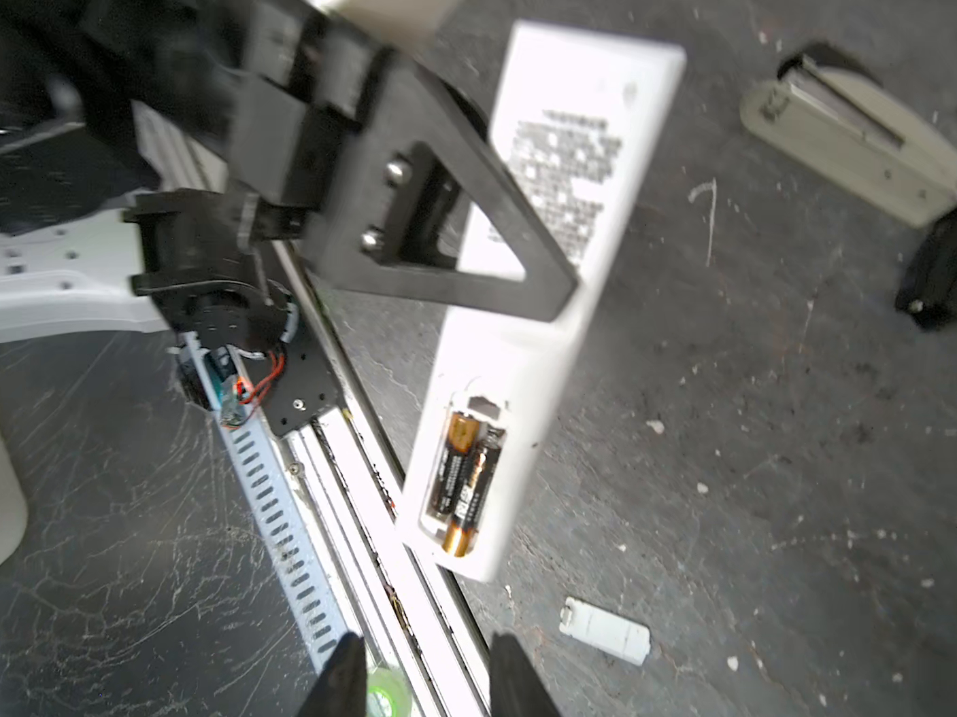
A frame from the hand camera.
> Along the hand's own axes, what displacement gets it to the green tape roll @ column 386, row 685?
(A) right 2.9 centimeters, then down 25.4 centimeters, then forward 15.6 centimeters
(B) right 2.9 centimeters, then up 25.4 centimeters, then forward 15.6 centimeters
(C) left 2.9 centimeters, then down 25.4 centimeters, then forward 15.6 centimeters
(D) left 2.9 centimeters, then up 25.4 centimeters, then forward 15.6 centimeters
C
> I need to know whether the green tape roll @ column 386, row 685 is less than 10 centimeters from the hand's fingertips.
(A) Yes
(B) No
B
